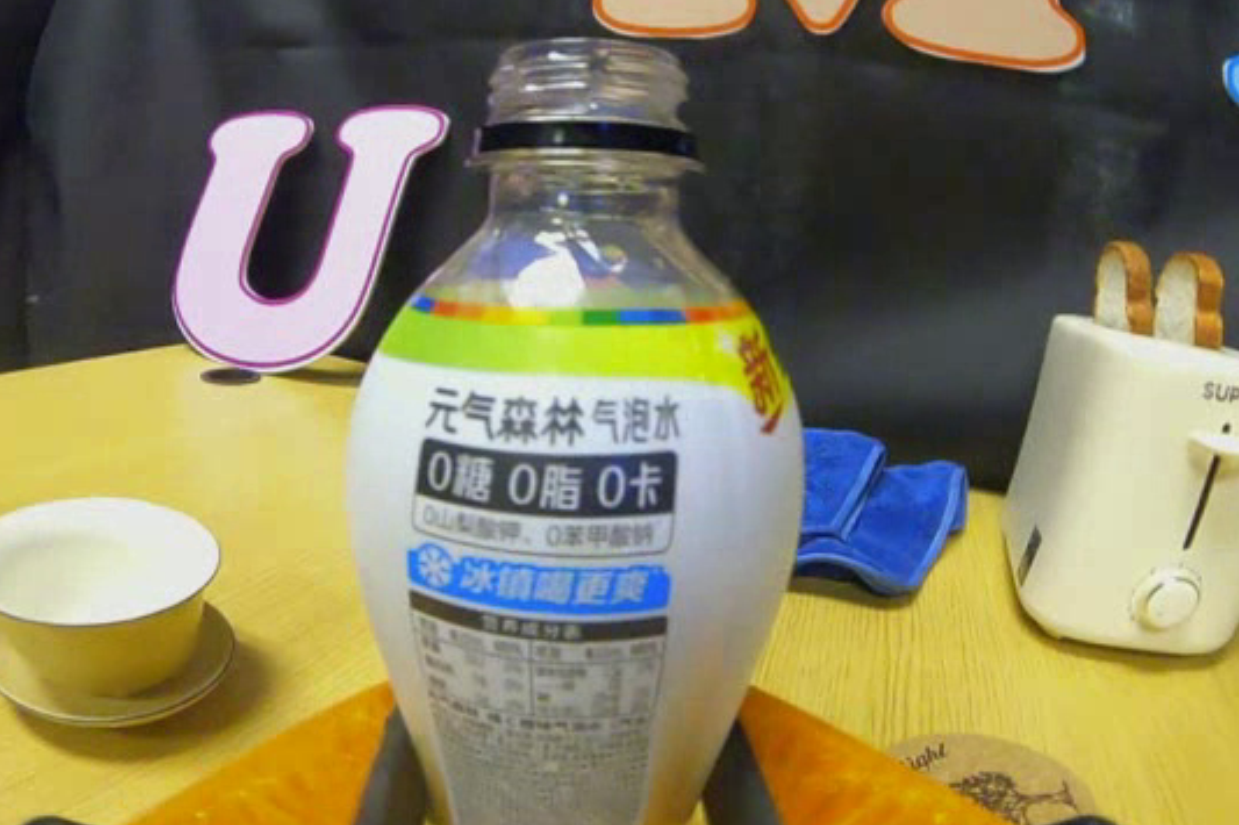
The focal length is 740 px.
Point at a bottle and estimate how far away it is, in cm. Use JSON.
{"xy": [579, 417], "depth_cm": 7.8}
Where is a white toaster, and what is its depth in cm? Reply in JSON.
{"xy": [1168, 421], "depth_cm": 25.6}
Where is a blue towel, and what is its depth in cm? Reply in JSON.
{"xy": [838, 452], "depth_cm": 42.4}
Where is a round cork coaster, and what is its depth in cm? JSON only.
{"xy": [1003, 777], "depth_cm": 19.8}
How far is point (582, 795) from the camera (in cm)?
8.8
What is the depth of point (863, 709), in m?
0.254
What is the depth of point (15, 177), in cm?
73.9
